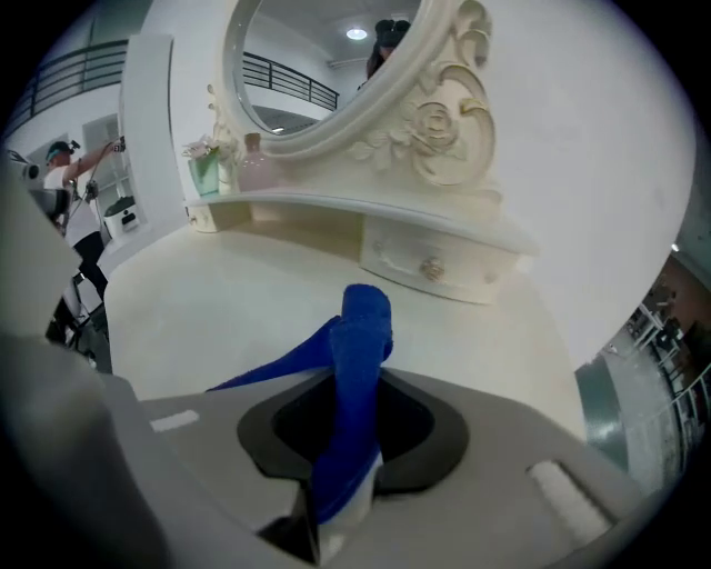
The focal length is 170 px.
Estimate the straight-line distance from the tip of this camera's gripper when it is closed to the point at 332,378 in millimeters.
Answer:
22

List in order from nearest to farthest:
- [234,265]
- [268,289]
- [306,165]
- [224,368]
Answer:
1. [224,368]
2. [268,289]
3. [234,265]
4. [306,165]

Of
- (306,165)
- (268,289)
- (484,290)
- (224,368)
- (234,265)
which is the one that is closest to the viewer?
(224,368)

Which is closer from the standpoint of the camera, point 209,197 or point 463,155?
point 463,155

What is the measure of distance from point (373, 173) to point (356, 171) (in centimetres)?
3.2

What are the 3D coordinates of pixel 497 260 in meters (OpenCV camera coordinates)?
(0.139, -0.022, 0.135)

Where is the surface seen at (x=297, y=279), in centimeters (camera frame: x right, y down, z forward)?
(-7.4, -0.5, 20.6)

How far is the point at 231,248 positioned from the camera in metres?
0.274

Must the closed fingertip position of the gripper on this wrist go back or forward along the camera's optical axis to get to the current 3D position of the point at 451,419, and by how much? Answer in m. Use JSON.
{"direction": "back", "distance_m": 0.059}

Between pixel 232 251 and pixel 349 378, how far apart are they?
30.7 centimetres

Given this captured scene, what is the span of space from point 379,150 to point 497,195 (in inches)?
7.21

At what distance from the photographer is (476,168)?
16.8 cm

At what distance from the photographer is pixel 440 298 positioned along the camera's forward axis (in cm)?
18.2

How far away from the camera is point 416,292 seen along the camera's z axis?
189 mm

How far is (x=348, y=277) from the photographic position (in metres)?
0.210

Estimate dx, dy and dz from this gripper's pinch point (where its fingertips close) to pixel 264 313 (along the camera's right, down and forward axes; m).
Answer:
(-0.088, -0.021, 0.055)

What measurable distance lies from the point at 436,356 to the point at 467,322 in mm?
59

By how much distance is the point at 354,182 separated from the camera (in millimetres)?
258

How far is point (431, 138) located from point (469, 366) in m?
0.270

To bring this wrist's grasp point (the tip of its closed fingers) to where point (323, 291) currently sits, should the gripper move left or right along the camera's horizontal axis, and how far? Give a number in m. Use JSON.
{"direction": "left", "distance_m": 0.030}

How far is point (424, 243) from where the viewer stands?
0.503ft

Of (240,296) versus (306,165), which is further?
(306,165)

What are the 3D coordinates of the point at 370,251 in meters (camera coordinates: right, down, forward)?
(0.018, -0.038, 0.197)

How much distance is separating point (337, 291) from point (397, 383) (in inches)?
5.04

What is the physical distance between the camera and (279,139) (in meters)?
0.246

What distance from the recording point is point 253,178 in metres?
0.244

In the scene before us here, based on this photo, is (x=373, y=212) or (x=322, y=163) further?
(x=322, y=163)
